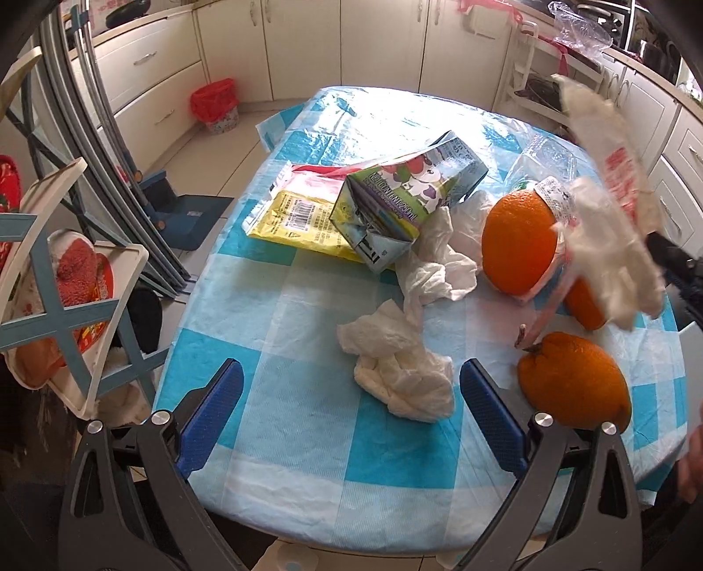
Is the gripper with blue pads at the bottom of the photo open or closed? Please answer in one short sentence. The gripper is open.
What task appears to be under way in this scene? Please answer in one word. Cleaning
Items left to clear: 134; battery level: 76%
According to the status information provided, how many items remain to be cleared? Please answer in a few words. 134 items
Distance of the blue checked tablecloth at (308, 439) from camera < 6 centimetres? No
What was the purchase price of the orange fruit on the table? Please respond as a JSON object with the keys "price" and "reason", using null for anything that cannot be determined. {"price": null, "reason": "The purchase price cannot be determined from the photo."}
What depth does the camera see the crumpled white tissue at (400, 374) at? 11.7 centimetres
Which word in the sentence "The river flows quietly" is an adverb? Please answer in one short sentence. The adverb is "quietly".
